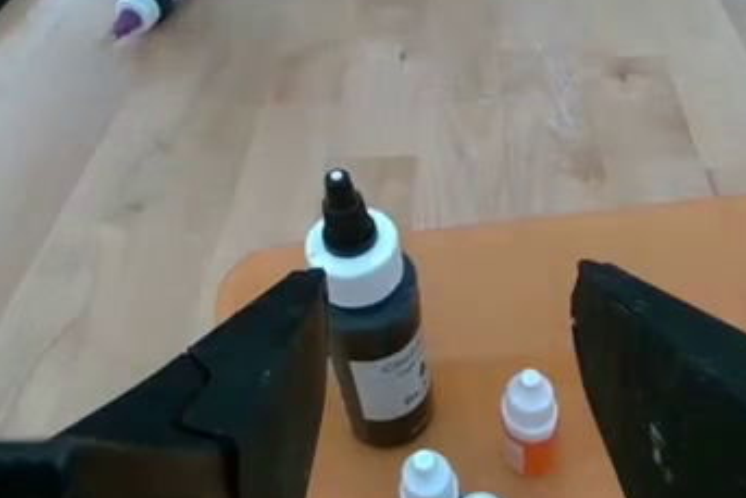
Say how far the tool tip is from the cap at (429, 490).
12.1 cm
